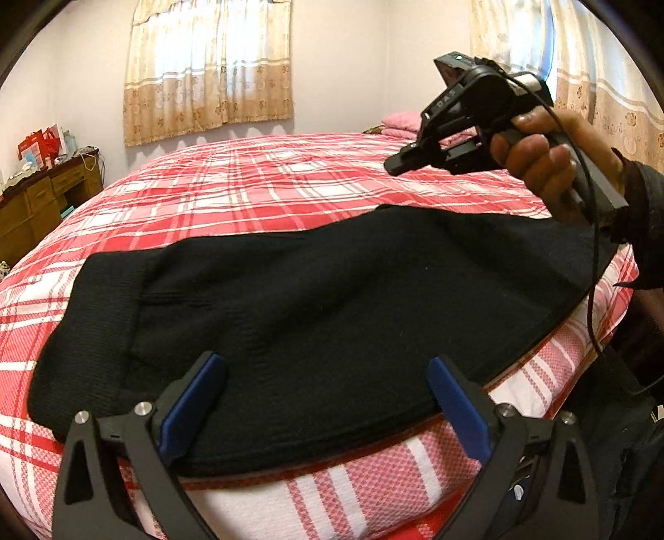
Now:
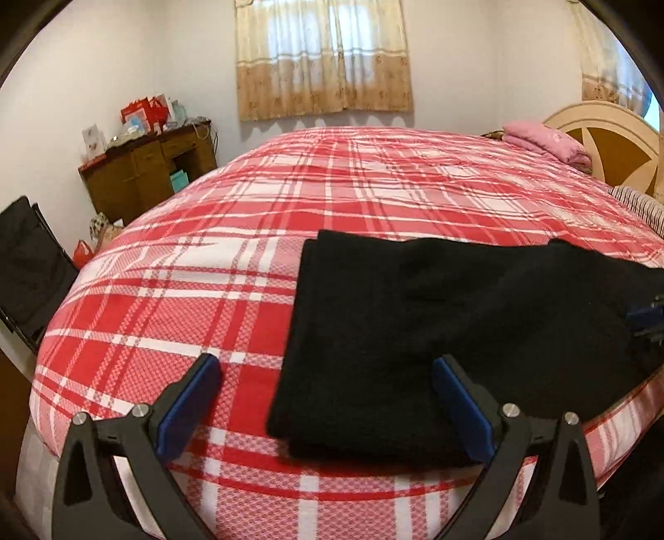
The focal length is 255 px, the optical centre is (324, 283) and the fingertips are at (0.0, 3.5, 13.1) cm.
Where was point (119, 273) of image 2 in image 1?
out of view
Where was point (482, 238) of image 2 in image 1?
[285, 226]
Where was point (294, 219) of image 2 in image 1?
[108, 245]
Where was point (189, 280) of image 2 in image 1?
[26, 313]
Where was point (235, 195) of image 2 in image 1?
[79, 230]
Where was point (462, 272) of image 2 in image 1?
[212, 267]
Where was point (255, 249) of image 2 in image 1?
[67, 278]
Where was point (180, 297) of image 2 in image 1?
[21, 327]
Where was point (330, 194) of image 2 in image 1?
[155, 214]
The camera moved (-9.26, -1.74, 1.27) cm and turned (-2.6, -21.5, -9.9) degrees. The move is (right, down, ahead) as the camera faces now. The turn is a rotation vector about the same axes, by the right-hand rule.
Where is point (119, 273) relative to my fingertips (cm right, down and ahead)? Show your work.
Match in image 1: out of view, so can't triangulate
Depth by eye ≈ 15.8 cm
Right of the camera ≈ -16.7 cm
Down from the camera ≈ -0.8 cm
From the fingertips = (right, down, depth) - fingertips = (-16.7, -0.8, 15.8) - (0.0, 3.5, 13.1) = (-16.7, -4.3, 2.7) cm
Between the fingers? no
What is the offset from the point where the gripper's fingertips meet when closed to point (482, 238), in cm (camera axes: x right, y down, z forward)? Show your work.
Match in image 1: (285, 226)
Lens distortion: too large to triangulate
Depth by eye ≈ 21.1 cm
Right of the camera ≈ 15.4 cm
Down from the camera ≈ -4.4 cm
From the fingertips = (right, down, depth) - fingertips = (15.4, -4.4, 21.1) - (0.0, 3.5, 13.1) = (15.4, -7.9, 8.0) cm
Between the fingers? no
